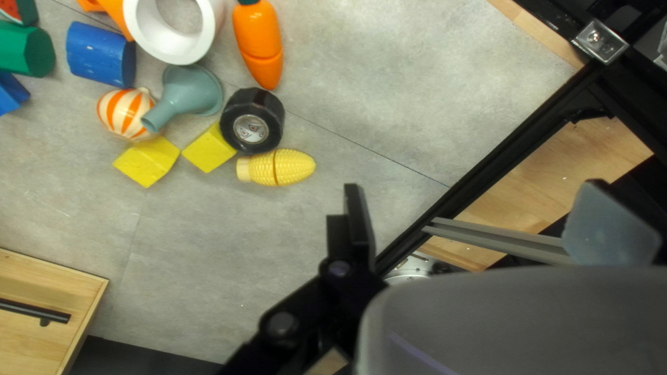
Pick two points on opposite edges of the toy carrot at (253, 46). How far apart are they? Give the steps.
Actual size ≈ 3.3 cm
Opposite edges: (239, 49), (281, 41)
Size in the image = √((281 − 239)² + (49 − 41)²) = 43 px
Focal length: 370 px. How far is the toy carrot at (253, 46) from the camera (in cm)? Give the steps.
Depth = focal length × actual size ÷ size in the image = 370 × 3.3 ÷ 43 = 28.4 cm
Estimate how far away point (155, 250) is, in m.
0.512
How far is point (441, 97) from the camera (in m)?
0.341
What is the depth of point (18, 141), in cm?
38.6
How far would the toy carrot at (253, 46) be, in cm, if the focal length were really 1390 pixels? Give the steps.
Depth = focal length × actual size ÷ size in the image = 1390 × 3.3 ÷ 43 = 106.7 cm
